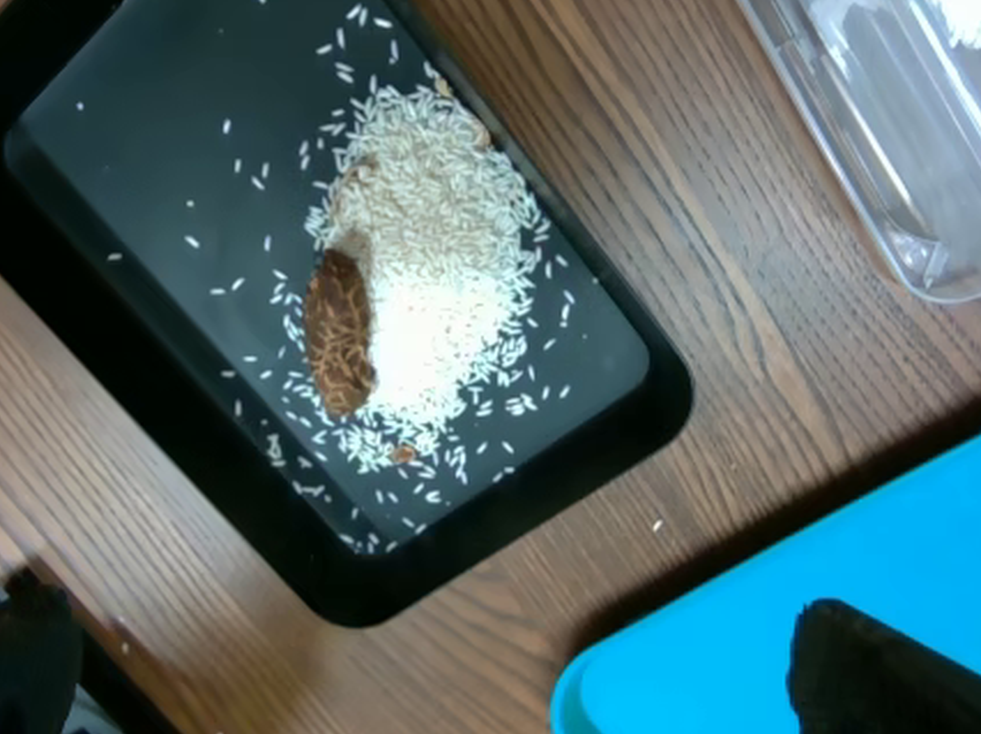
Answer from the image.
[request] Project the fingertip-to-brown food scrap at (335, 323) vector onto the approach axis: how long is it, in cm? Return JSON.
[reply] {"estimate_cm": 19.9}
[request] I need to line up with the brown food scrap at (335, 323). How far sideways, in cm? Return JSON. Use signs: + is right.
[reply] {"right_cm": -4.0}
